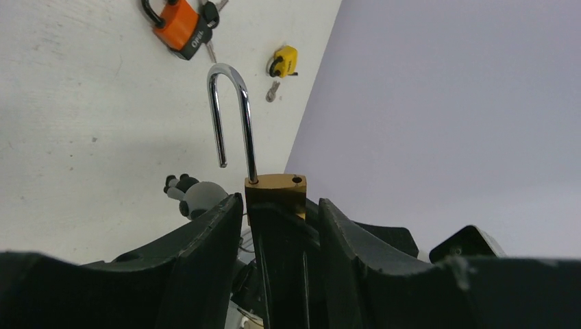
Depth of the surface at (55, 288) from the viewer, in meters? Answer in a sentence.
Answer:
The camera sees the surface at (55, 288) at a depth of 0.038 m.
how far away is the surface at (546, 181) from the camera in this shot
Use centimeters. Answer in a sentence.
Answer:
The distance from the camera to the surface at (546, 181) is 67.7 cm.
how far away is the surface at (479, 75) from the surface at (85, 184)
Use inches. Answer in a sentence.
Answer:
Measured point to point, the surface at (85, 184) and the surface at (479, 75) are 31.7 in apart.
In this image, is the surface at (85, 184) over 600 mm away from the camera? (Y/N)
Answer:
N
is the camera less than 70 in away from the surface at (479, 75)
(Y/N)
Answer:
Y
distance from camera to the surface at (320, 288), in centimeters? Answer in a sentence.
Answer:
Seen from the camera, the surface at (320, 288) lies at a depth of 16.2 cm.
